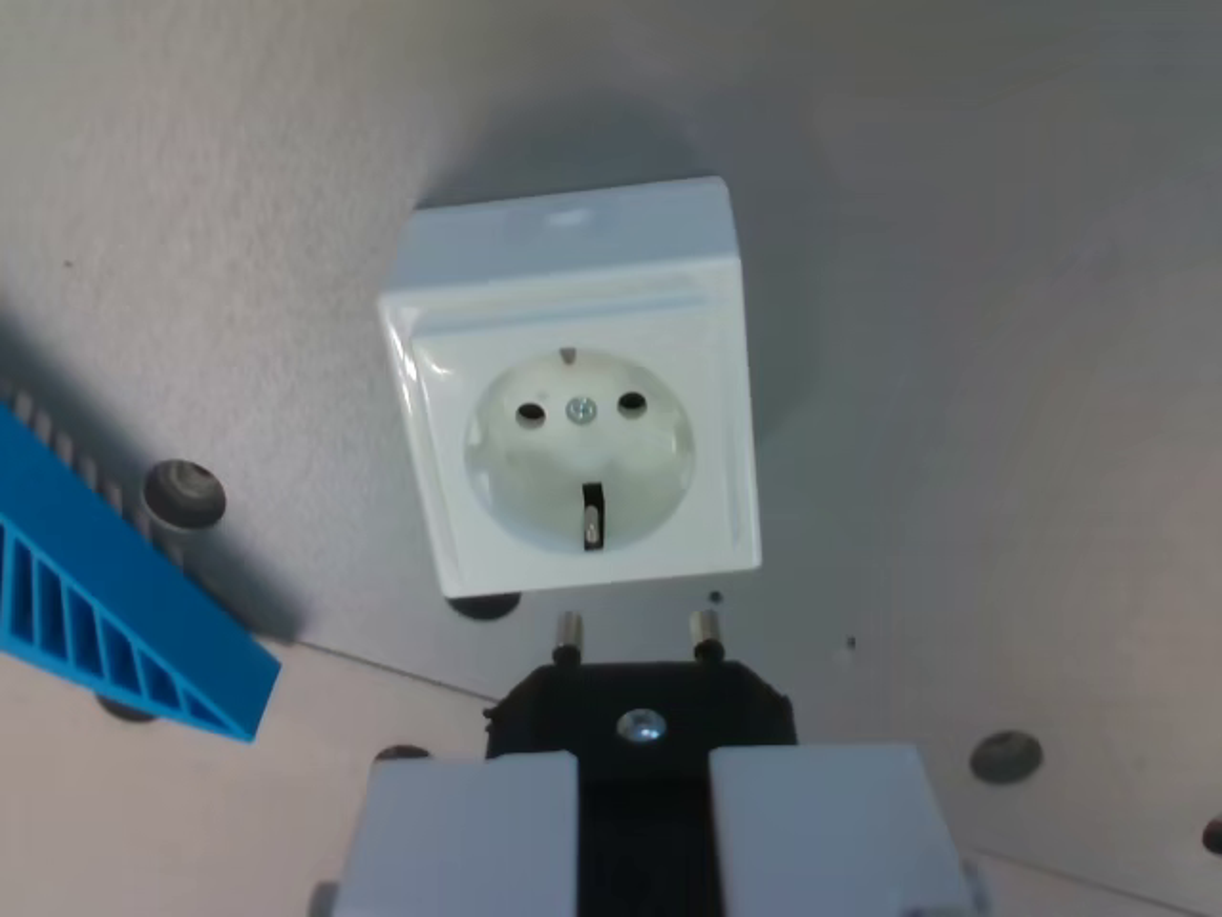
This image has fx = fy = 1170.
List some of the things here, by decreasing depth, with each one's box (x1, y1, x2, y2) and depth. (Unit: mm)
1. blue plastic part: [0, 409, 279, 741], 248 mm
2. white power socket: [380, 178, 760, 598], 205 mm

